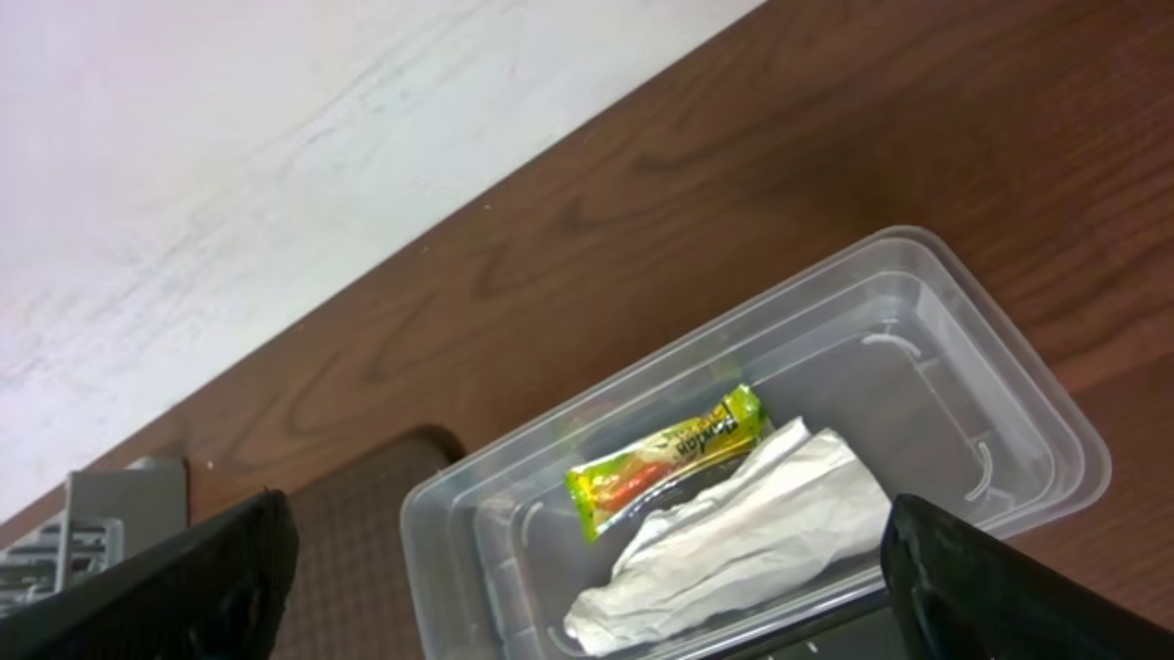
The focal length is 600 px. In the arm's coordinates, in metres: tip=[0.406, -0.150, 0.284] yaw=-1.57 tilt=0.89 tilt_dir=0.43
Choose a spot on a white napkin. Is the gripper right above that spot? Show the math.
White napkin: at (723, 550)
Spot straight below the gripper: (813, 548)
Error right in the image ≈ -0.047 m
Error up in the image ≈ -0.001 m
Image right, in the arm's axes = (cos(yaw), sin(yaw)) = (cos(-1.57), sin(-1.57)) = (0.001, -1.000)
Image up, in the arm's axes = (-sin(yaw), cos(yaw)) = (1.000, 0.001)
Move = error right × image right + error up × image up = -0.047 × (0.001, -1.000) + (-0.001) × (1.000, 0.001) = (-0.001, 0.047) m
New position = tip + move = (0.406, -0.150) + (-0.001, 0.047) = (0.405, -0.103) m
Length of the move = √((-0.001)² + 0.047²) = 0.047 m
Lined up (within 0.02 m)? 0.047 ≥ 0.02, so no
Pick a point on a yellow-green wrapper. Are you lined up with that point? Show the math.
Yellow-green wrapper: at (617, 479)
Spot straight below the gripper: (813, 548)
Error right in the image ≈ -0.109 m
Error up in the image ≈ 0.040 m
Image right, in the arm's axes = (cos(yaw), sin(yaw)) = (cos(-1.57), sin(-1.57)) = (0.001, -1.000)
Image up, in the arm's axes = (-sin(yaw), cos(yaw)) = (1.000, 0.001)
Move = error right × image right + error up × image up = -0.109 × (0.001, -1.000) + 0.040 × (1.000, 0.001) = (0.040, 0.109) m
New position = tip + move = (0.406, -0.150) + (0.040, 0.109) = (0.446, -0.041) m
Length of the move = √(0.040² + 0.109²) = 0.116 m
Lined up (within 0.02 m)? 0.116 ≥ 0.02, so no
